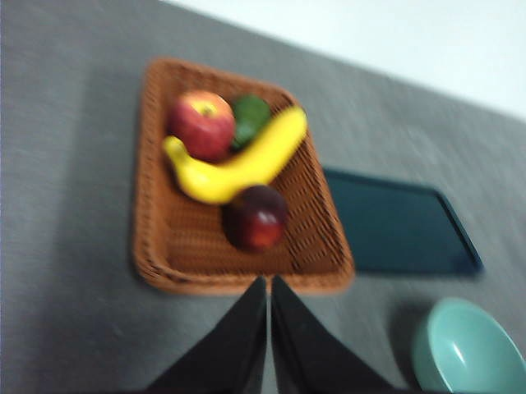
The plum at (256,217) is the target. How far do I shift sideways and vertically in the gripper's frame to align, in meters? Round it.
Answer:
left: 0.01 meters and down: 0.06 meters
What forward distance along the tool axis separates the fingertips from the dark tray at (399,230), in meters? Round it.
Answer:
~0.35 meters
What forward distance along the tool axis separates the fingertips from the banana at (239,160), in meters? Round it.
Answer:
~0.28 meters
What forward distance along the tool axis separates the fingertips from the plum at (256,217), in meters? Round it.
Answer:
~0.20 meters
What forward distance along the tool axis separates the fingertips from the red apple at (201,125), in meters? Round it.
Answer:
~0.26 meters
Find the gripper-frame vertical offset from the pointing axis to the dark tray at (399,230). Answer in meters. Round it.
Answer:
down: 0.15 meters
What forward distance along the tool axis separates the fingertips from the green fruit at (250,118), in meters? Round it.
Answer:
~0.32 meters
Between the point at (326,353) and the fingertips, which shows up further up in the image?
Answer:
the fingertips
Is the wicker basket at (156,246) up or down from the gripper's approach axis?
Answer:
down
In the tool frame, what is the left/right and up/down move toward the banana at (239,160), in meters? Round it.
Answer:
left: 0.03 meters and down: 0.03 meters
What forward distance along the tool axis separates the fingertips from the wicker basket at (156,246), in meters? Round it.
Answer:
~0.15 meters
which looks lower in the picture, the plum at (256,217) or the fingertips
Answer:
the fingertips
